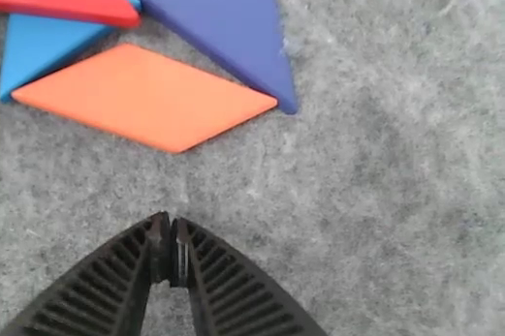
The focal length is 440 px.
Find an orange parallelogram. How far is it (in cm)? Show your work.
Pixel: (142, 95)
Endpoints: (131, 138), (159, 53)
Size in pixels = √((159 - 131)² + (138 - 53)²) = 89 px
Physical size ≈ 2.7 cm
Distance from the camera = focal length × physical size / size in pixels = 440 × 2.7 / 89 = 13.3 cm
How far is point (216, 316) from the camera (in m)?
0.090
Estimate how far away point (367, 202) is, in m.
0.149
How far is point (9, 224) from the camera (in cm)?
12.9
